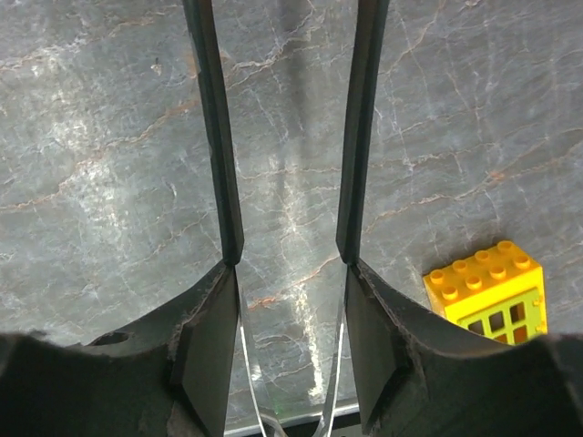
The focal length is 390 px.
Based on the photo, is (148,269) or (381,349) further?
(148,269)

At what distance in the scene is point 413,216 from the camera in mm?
241

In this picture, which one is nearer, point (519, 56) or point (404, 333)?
point (404, 333)

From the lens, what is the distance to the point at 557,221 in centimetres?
26.0

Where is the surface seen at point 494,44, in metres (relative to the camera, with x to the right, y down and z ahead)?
(0.103, -0.089, 0.198)

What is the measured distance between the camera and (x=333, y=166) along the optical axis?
21.8 centimetres

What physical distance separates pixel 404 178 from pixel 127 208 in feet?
0.51

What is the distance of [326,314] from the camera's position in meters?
0.27

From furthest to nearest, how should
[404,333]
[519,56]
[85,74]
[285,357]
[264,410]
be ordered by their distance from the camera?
[264,410] → [285,357] → [519,56] → [85,74] → [404,333]

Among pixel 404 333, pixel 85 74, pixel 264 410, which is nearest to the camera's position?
pixel 404 333

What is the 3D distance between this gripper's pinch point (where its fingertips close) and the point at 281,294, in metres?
0.11

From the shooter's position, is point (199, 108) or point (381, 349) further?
point (199, 108)

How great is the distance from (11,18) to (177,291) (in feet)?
0.52

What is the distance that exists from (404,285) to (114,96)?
20.6cm

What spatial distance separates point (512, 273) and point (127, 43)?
0.24 meters

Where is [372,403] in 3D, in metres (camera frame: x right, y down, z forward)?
(0.020, 0.046, 0.097)

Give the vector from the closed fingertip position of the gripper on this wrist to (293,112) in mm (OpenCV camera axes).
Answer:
(1, -71, 51)

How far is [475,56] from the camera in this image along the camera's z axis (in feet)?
0.66

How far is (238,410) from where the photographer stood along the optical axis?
0.996 ft

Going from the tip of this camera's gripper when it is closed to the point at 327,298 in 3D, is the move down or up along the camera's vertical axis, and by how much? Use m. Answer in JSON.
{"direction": "down", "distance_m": 0.036}

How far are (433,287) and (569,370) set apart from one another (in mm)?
234

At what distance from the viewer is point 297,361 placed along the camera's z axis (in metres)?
0.29

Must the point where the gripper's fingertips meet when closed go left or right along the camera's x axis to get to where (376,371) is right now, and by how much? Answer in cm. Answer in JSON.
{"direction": "right", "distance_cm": 2.0}

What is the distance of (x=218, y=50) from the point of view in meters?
0.18

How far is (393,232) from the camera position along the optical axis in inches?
9.65

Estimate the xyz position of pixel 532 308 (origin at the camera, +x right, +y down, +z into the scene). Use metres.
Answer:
(0.154, 0.057, 0.248)

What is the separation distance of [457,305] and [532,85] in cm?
13.2
